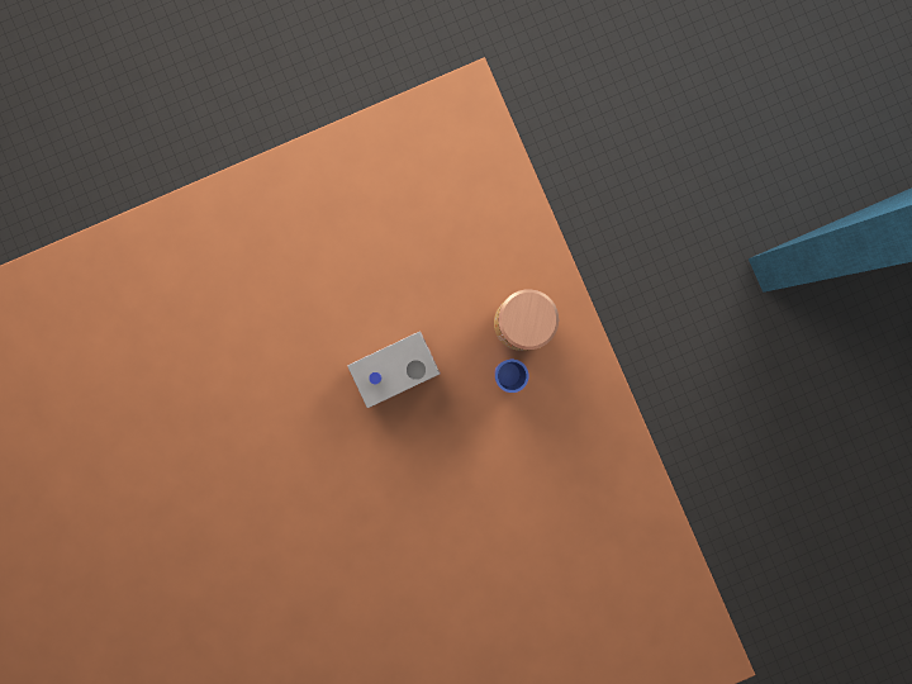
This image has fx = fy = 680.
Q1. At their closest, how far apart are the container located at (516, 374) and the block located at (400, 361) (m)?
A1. 0.072

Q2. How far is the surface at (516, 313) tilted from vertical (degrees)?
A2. 90

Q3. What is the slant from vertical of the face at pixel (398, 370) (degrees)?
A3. 90

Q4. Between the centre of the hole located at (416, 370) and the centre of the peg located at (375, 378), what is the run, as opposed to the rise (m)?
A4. 0.054

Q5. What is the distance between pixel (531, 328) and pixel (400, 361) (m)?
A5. 0.182

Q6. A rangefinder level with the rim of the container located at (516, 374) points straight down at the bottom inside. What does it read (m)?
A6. 0.062

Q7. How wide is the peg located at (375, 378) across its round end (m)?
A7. 0.016

